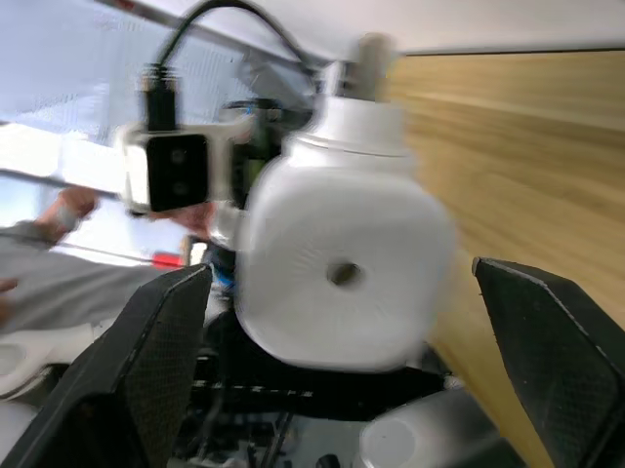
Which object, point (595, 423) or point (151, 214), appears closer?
point (595, 423)

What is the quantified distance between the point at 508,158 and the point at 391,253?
0.309 meters

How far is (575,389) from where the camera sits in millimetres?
64

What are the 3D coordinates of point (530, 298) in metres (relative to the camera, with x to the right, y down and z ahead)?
(0.045, 0.014, 0.078)

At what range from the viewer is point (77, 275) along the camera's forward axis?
2.950 feet

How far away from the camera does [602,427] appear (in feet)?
0.200

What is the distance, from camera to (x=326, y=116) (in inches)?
4.07

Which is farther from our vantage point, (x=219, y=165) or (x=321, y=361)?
(x=219, y=165)

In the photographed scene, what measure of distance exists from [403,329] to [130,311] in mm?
73

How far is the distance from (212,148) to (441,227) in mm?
152

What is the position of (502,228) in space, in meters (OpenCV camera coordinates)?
(0.170, -0.003, 0.341)

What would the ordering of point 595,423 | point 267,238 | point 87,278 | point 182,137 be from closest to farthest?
1. point 595,423
2. point 267,238
3. point 182,137
4. point 87,278

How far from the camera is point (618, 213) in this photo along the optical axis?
253 mm

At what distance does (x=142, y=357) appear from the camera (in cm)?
6.3

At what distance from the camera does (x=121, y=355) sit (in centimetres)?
6.1

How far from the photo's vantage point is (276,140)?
0.682ft

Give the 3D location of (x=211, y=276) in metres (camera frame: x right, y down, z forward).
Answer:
(-0.026, 0.011, 0.096)

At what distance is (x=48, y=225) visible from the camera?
3.098ft

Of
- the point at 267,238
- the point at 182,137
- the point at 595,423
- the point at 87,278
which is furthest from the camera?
the point at 87,278

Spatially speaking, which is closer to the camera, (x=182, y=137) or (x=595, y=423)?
(x=595, y=423)

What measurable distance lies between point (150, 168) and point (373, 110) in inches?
5.32

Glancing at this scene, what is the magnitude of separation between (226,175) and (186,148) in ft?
0.097

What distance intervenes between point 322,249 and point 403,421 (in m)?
0.450
